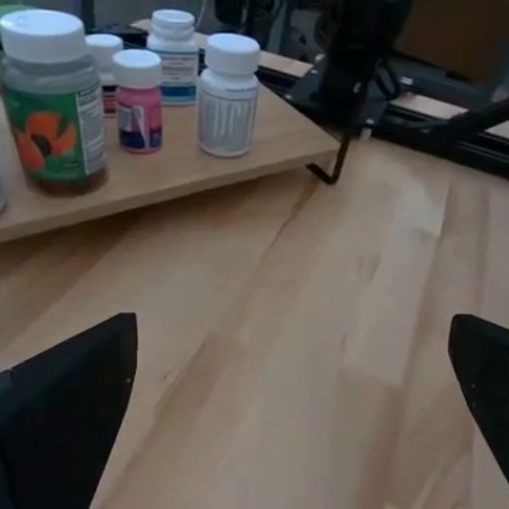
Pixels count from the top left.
Would a 70 cm advance of the TCP along its approach vector fall short of the white-capped medicine bottle near <226, 89>? True or false?
False.
What vertical correction in the tool frame aligns the tool tip with the white cap near <41, 34>?
Up 8.8 cm.
Is the pinkish bottle near <136, 64> within a radius of 70 cm around the gripper fingertips? True or false?
True.
Does the TCP fall short of the white cap near <41, 34> after 50 cm along its heading? True or false?
False.
How far is the white cap near <41, 34> displaced sideways from the gripper fingers?
Left 14.0 cm.
In the tool frame, what's the up-or-down component of the offset to the white-capped medicine bottle near <226, 89> from the tool axis?
Up 5.7 cm.
Tell me the sideways distance I'd have to cover to line up with the white-capped medicine bottle near <226, 89>.
Left 3.9 cm.
